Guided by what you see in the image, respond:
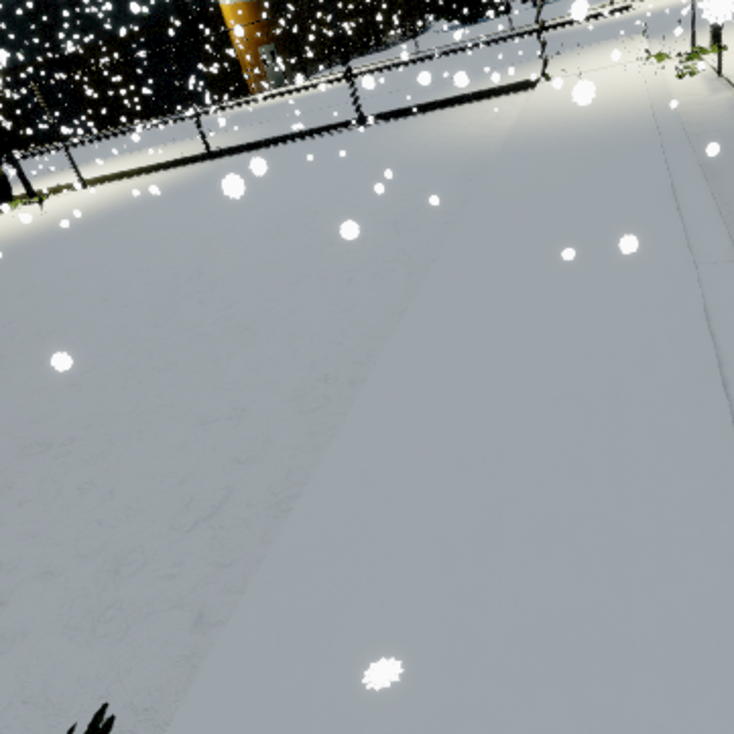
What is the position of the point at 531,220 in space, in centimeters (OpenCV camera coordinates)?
(192, -164, 756)

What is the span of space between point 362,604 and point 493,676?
30.5 inches

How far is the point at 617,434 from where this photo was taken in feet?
11.7

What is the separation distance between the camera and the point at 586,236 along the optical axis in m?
6.60

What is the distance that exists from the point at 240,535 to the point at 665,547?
2475 millimetres

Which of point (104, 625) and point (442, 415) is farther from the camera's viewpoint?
point (442, 415)

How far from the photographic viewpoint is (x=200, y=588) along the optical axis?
3.68 meters

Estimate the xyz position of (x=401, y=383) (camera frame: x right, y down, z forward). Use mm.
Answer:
(280, 140, 4886)

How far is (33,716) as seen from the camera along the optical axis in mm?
3200

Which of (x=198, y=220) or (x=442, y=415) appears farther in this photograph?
(x=198, y=220)

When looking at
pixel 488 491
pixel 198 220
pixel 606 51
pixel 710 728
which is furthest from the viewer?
pixel 606 51

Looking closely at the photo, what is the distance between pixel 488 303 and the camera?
576cm

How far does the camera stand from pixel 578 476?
3353 mm

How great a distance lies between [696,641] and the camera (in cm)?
228

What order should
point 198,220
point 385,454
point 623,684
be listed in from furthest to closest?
point 198,220, point 385,454, point 623,684

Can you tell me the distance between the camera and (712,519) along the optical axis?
2803mm

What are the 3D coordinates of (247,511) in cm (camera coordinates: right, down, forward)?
(-76, 95, 424)

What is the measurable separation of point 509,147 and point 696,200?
5321 mm

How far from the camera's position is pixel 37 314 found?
10.4 metres

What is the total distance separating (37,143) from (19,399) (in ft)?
171

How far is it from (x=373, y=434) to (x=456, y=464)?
758 mm

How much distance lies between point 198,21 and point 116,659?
152 feet

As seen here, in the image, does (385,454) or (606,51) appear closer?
(385,454)
